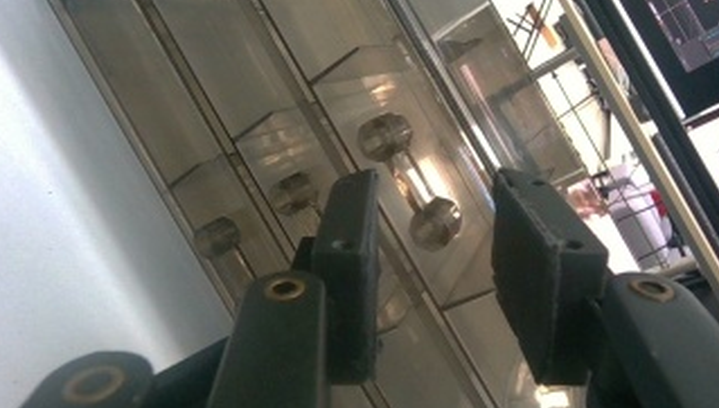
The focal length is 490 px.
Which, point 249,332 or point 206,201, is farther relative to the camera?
point 206,201

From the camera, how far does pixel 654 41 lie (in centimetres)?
143.6

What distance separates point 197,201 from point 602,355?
0.13 meters

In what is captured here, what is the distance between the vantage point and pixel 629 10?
1459mm

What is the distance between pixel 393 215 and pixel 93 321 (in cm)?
8.7

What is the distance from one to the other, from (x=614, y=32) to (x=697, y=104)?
73.2 centimetres

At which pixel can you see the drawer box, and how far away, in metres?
[197, 82], 0.150 metres

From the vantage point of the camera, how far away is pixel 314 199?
0.468 ft

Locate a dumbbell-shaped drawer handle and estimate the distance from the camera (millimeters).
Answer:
[409, 176], 127 millimeters

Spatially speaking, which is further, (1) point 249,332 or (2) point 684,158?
(2) point 684,158

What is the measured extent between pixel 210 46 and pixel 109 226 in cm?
6.2

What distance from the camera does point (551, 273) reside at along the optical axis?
2.94 inches

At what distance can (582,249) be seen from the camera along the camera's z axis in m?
0.07

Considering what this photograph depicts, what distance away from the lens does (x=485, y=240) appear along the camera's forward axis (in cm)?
10.5

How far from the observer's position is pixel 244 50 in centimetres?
14.0

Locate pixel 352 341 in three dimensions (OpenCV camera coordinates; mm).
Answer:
(-1, 21, 77)

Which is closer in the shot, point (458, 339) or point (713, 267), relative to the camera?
point (458, 339)

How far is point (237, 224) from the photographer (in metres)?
0.16

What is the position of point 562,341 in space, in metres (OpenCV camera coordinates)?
(0.033, 0.022, 0.077)
